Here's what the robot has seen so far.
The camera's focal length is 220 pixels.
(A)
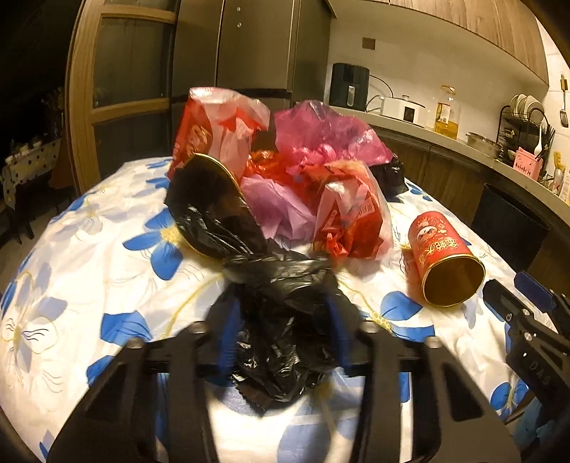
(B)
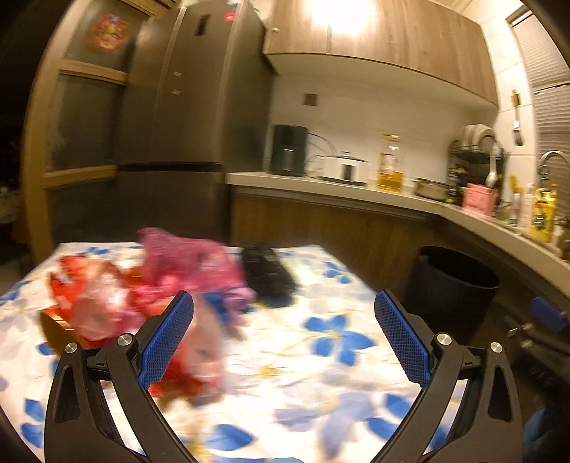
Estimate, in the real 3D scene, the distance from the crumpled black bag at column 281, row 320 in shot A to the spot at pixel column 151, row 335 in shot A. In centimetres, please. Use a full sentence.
A straight line from the crumpled black bag at column 281, row 320 in shot A to the spot at pixel column 151, row 335 in shot A would be 8.1 centimetres long.

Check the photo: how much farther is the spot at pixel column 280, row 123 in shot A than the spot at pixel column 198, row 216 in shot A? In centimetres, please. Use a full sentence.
The extra depth of the spot at pixel column 280, row 123 in shot A over the spot at pixel column 198, row 216 in shot A is 9.7 centimetres.

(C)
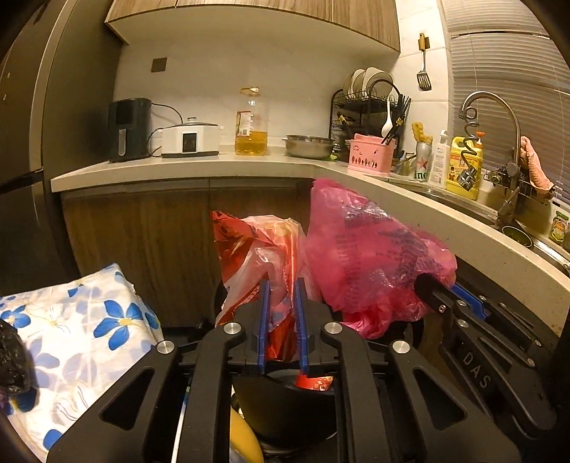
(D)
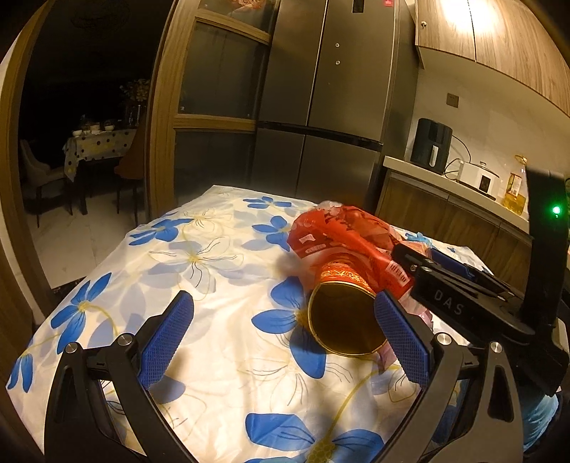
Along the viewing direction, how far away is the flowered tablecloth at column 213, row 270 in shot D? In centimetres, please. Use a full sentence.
The camera sees the flowered tablecloth at column 213, row 270 in shot D at a depth of 22.5 centimetres.

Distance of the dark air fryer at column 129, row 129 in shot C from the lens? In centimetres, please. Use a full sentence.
The depth of the dark air fryer at column 129, row 129 in shot C is 72.8 centimetres.

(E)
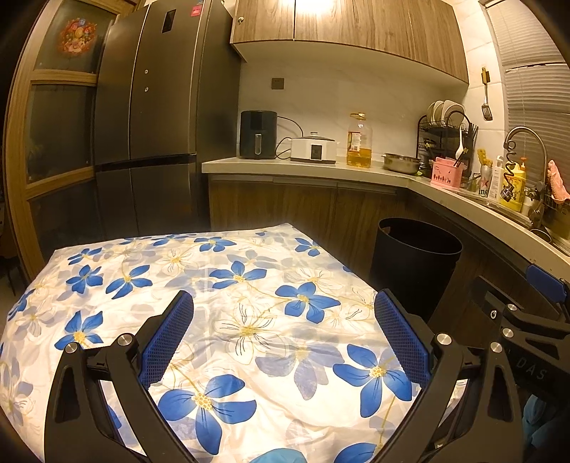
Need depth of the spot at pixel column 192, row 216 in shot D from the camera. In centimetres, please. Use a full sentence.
The spot at pixel column 192, row 216 in shot D sits 33.8 centimetres from the camera.

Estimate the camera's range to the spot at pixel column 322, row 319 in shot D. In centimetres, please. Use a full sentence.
The spot at pixel column 322, row 319 in shot D is at a depth of 16.3 centimetres.

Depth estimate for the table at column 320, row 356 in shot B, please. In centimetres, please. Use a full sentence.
The z-distance from the camera to the table at column 320, row 356 in shot B is 23.1 centimetres.

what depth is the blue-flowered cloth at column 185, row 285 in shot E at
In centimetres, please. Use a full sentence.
The blue-flowered cloth at column 185, row 285 in shot E has a depth from the camera of 34.4 centimetres.

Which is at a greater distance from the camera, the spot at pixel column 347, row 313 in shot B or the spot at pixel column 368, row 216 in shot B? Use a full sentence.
Measured from the camera, the farther of the spot at pixel column 347, row 313 in shot B and the spot at pixel column 368, row 216 in shot B is the spot at pixel column 368, row 216 in shot B.

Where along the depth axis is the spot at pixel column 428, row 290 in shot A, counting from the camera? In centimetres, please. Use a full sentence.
Looking through the camera, the spot at pixel column 428, row 290 in shot A is about 16.8 centimetres away.

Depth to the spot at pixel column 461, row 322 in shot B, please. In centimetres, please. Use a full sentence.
The depth at the spot at pixel column 461, row 322 in shot B is 28.2 centimetres.

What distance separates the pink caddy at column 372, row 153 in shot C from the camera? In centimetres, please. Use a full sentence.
The distance from the camera to the pink caddy at column 372, row 153 in shot C is 66.9 centimetres.

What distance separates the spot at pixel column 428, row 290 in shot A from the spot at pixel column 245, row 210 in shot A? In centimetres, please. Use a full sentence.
The distance separating the spot at pixel column 428, row 290 in shot A and the spot at pixel column 245, row 210 in shot A is roughly 17.7 centimetres.

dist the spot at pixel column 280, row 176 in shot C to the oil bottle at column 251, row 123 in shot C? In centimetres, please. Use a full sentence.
The segment joining the spot at pixel column 280, row 176 in shot C and the oil bottle at column 251, row 123 in shot C has a length of 41.4 centimetres.

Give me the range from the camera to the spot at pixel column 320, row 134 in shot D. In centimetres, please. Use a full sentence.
From where the picture was taken, the spot at pixel column 320, row 134 in shot D is about 94.0 centimetres away.

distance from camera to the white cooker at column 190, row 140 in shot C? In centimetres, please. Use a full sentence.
In camera coordinates, the white cooker at column 190, row 140 in shot C has a depth of 78.2 centimetres.

